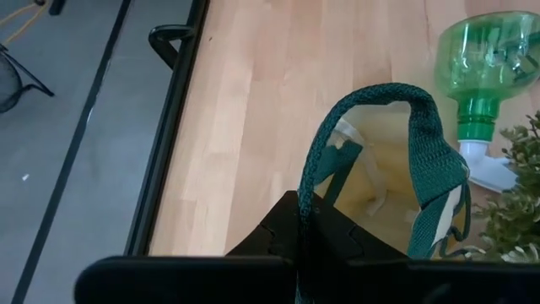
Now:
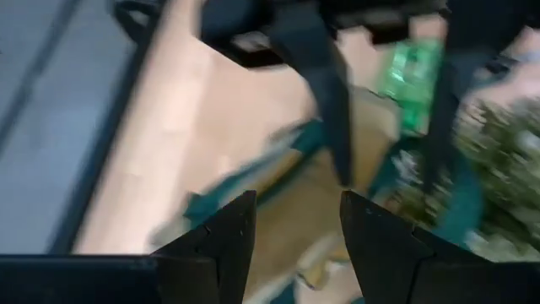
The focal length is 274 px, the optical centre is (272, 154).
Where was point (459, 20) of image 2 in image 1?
moved
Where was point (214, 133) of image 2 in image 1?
[262, 150]
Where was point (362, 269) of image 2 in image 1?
on the gripper
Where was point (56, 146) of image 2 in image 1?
[112, 173]
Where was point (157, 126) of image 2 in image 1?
[205, 149]
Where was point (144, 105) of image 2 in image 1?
[190, 129]
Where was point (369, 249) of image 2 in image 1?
on the gripper
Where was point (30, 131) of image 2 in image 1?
[90, 161]
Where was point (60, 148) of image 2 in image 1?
[115, 174]
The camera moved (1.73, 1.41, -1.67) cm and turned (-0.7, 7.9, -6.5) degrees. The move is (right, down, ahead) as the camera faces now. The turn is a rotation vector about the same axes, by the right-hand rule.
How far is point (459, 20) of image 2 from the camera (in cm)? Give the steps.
Same point in image 1: it moved, so can't triangulate
Depth ≈ 11.0 cm
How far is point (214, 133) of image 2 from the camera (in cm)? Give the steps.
Same point in image 1: (262, 150)
Lens distortion: small
Without the rotation = (262, 150) rotated by (0.7, -7.9, 6.5) degrees = (225, 143)
Parallax in x = 225 - 214 = 11 px
Pixels from centre = 225 - 272 = -47 px
Depth = (focal length * move right - pixels from centre * move ahead) / parallax = (274 * 1.73 - (-47) * (-1.67)) / 11 = (474.02 - 78.49) / 11 = 395.53 / 11 = 36.0 cm
